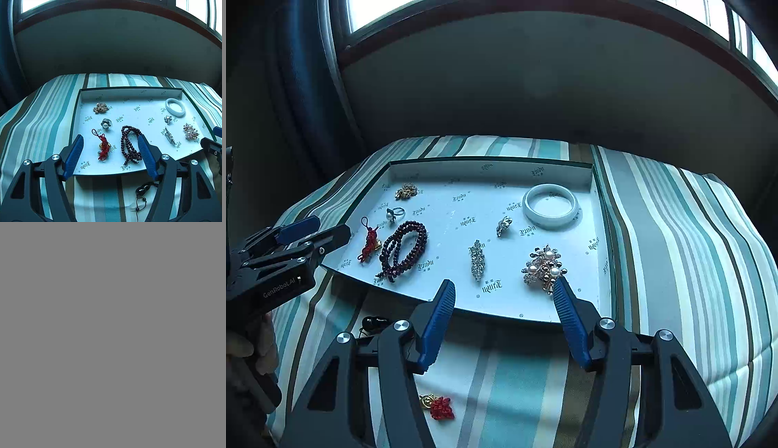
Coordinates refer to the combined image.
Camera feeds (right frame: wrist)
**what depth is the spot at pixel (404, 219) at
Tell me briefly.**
About 0.265 meters.

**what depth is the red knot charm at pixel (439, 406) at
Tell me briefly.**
About 0.118 meters.

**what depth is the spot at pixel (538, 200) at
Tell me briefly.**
About 0.267 meters.

